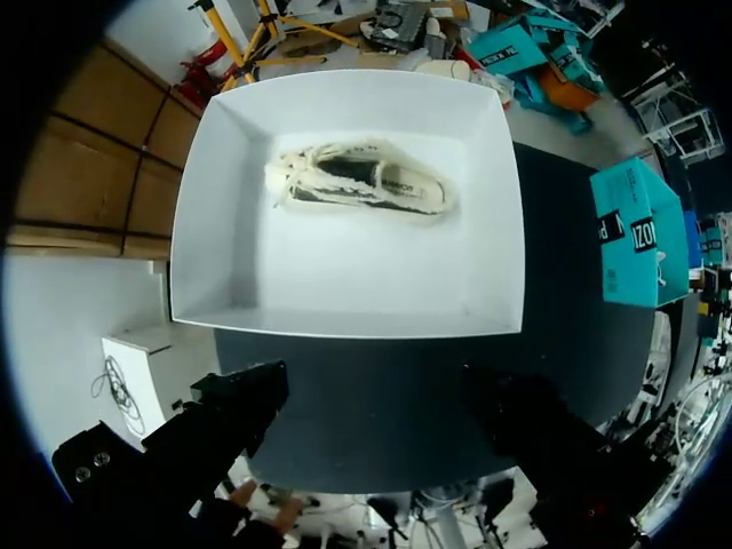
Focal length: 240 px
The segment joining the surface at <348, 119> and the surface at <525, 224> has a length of 33.4 centimetres.
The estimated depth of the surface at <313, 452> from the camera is 34.9 centimetres.
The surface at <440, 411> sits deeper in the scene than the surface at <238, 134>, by 8.4 centimetres.
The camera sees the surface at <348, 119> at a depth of 29.7 centimetres.
